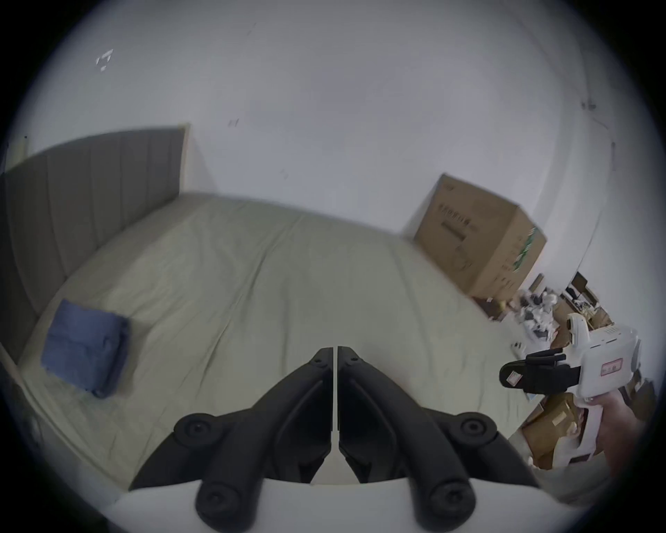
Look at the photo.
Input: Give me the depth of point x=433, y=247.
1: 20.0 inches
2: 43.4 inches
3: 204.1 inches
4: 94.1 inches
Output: 2
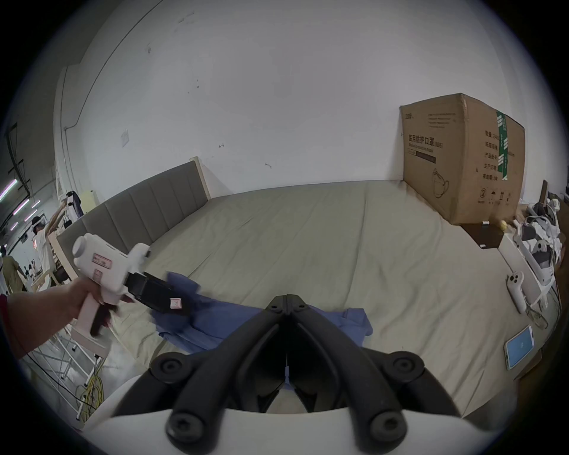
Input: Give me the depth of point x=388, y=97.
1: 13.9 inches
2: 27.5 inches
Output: 2
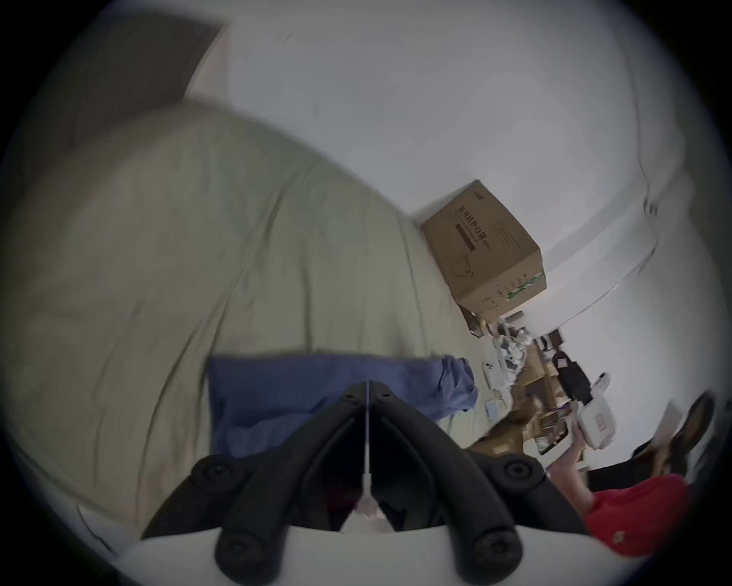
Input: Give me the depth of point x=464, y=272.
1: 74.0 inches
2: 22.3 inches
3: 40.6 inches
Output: 3
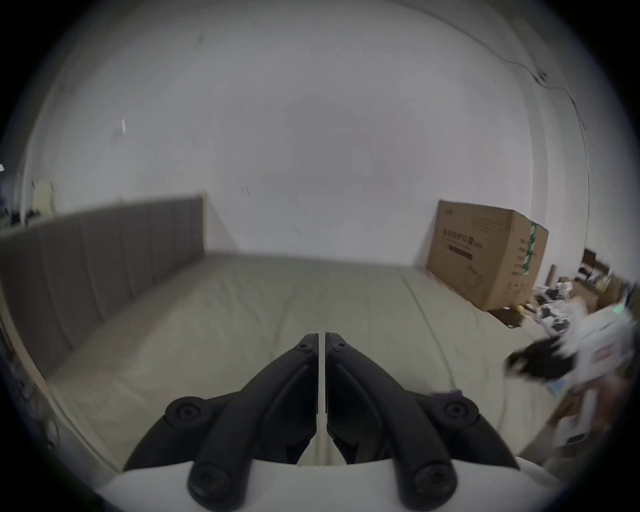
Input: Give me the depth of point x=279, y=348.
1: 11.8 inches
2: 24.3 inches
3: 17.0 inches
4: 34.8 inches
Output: 3
